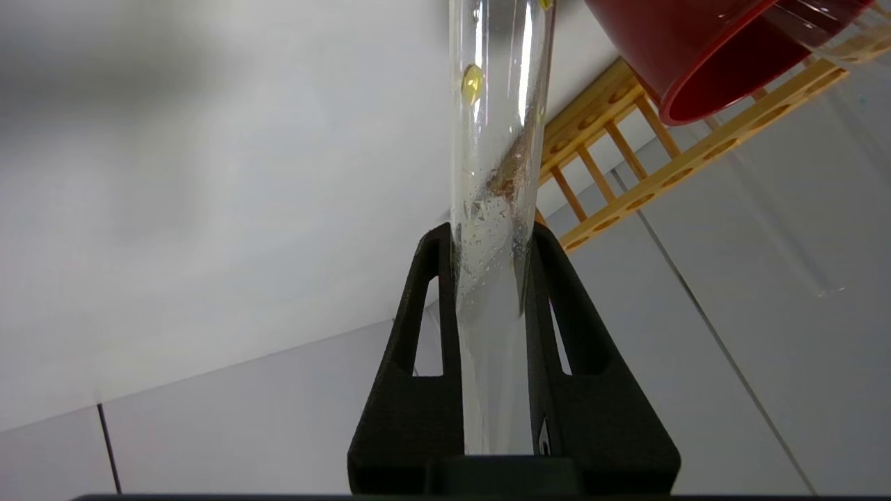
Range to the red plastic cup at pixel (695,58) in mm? 141 mm
